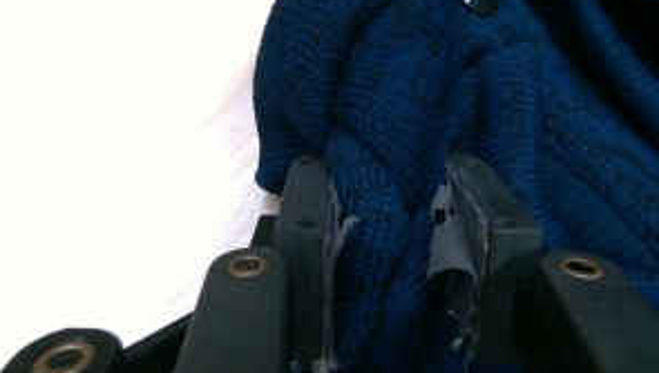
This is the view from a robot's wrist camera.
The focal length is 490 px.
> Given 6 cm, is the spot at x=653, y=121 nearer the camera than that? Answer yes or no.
No.
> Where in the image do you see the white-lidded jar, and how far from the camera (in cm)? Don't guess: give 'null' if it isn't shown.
null
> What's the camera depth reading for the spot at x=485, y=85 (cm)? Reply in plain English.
About 9.9 cm from the camera.
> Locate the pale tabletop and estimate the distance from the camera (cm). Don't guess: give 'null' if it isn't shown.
x=41, y=68, 13.5 cm
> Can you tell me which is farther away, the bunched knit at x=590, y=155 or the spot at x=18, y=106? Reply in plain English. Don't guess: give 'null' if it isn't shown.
Farther: the spot at x=18, y=106
